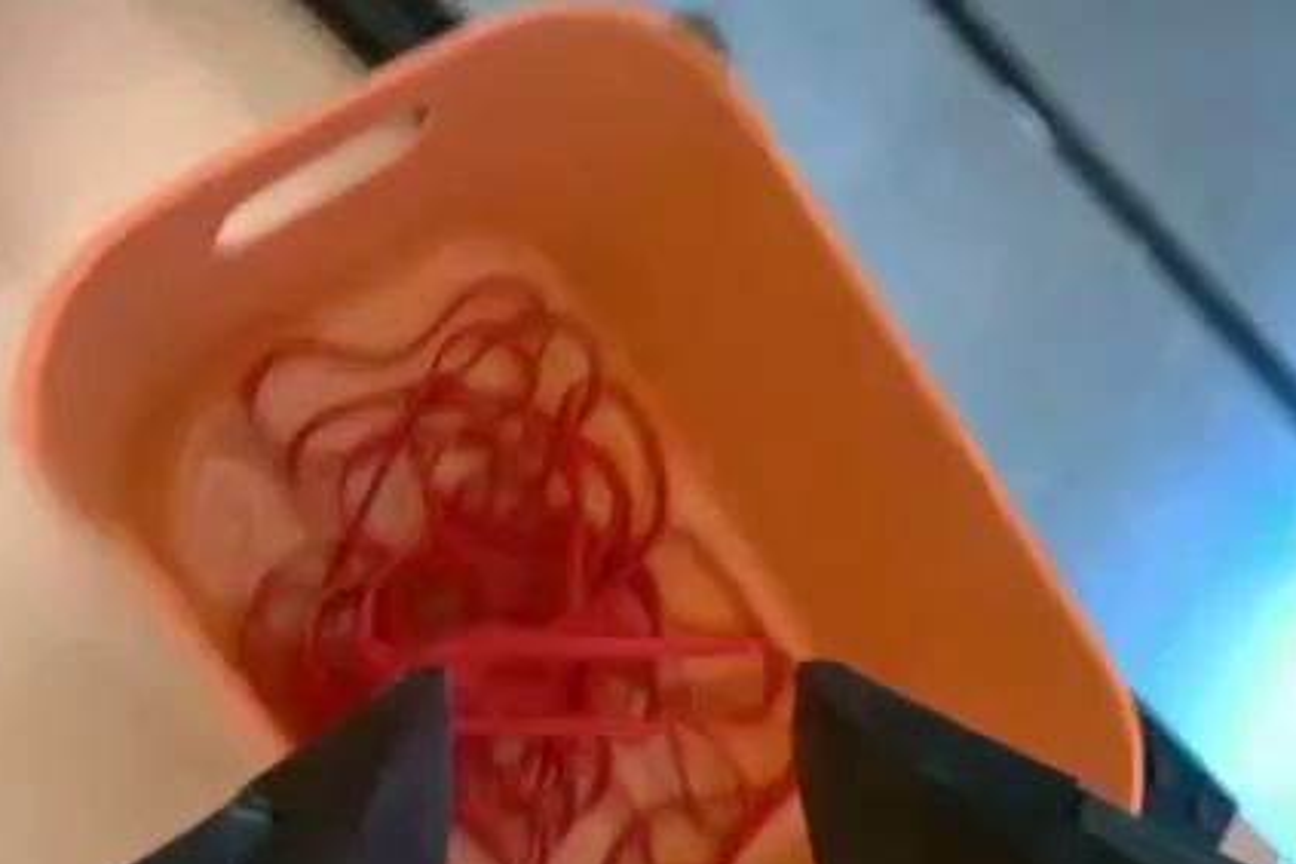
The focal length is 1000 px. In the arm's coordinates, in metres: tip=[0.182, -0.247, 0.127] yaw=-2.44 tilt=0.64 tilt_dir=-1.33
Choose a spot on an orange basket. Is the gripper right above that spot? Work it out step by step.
Orange basket: at (886, 461)
Spot straight below the gripper: (383, 743)
Gap right in the image ≈ 0.097 m
Gap up in the image ≈ 0.061 m
Image right, in the arm's axes = (cos(yaw), sin(yaw)) = (cos(-2.44), sin(-2.44)) = (-0.764, -0.645)
Image up, in the arm's axes = (-sin(yaw), cos(yaw)) = (0.645, -0.764)
Move = gap right × image right + gap up × image up = 0.097 × (-0.764, -0.645) + 0.061 × (0.645, -0.764) = (-0.035, -0.109) m
Target = tip + move = (0.182, -0.247) + (-0.035, -0.109) = (0.147, -0.356) m
Distance to move = √((-0.035)² + (-0.109)²) = 0.114 m
Lined up (within 0.02 m)? 0.114 ≥ 0.02, so no
